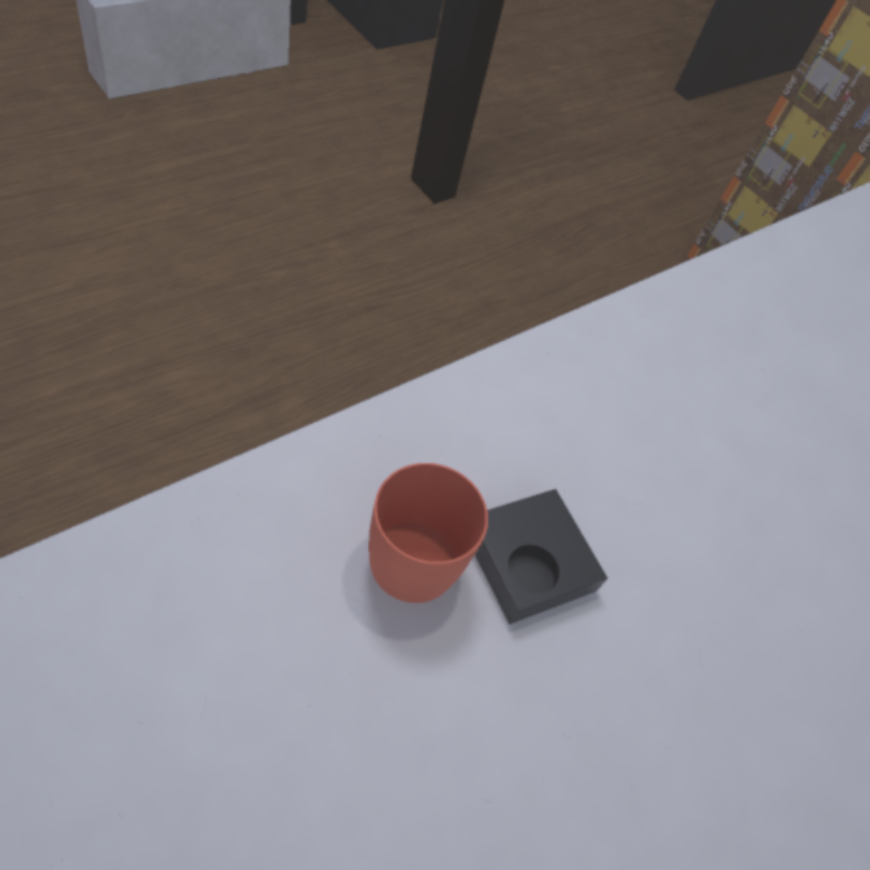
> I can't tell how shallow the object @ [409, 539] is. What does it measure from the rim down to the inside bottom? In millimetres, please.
About 72 mm
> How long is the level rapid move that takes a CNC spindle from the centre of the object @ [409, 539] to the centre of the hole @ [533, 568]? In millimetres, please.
About 84 mm
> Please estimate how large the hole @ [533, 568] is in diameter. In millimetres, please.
About 38 mm
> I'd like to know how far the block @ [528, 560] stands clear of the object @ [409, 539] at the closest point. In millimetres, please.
About 11 mm
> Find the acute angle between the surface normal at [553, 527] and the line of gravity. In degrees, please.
About 0°
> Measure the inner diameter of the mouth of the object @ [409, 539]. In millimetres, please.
About 73 mm
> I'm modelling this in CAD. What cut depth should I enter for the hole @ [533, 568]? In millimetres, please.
About 14 mm
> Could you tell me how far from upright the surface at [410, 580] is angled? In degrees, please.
About 3°
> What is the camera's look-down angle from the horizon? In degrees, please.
About 53°
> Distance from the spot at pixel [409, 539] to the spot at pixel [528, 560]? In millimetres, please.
About 90 mm
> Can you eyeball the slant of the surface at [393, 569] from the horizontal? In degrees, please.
About 88°
